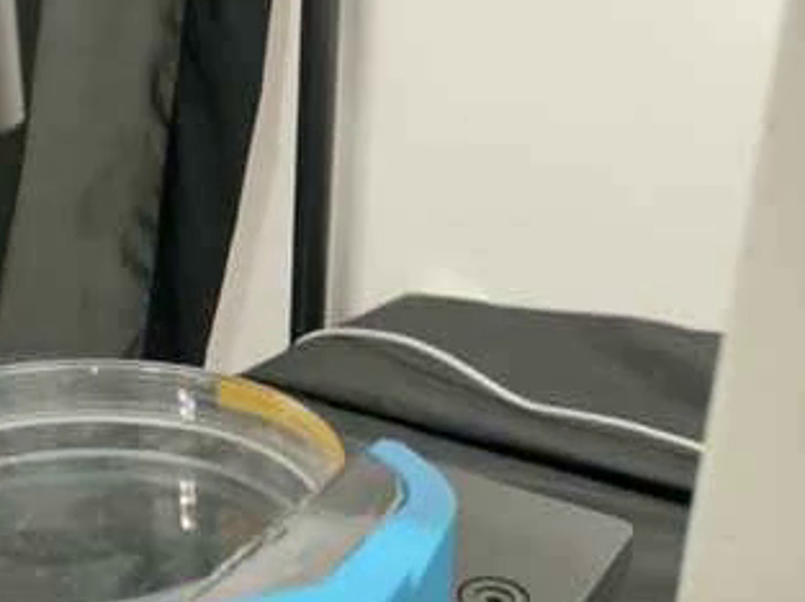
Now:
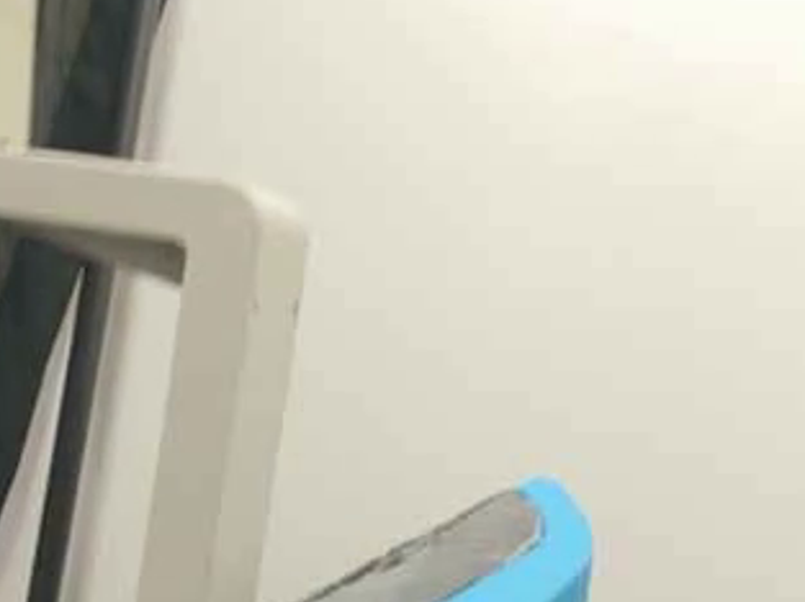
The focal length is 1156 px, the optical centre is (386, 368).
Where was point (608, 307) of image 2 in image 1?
out of view
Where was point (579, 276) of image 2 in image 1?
out of view
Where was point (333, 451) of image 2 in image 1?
[654, 20]
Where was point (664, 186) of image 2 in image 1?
out of view
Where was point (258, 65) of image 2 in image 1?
out of view
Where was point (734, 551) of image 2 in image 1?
out of view
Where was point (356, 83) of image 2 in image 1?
out of view
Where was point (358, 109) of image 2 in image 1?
out of view
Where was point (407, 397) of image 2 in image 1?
out of view
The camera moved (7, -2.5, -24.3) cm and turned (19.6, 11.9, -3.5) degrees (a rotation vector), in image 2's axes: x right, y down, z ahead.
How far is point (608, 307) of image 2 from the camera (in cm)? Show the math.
Same point in image 1: out of view, so can't triangulate
Estimated depth ≈ 105.5 cm
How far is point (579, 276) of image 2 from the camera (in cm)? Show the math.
Same point in image 1: out of view, so can't triangulate
Estimated depth ≈ 106.4 cm
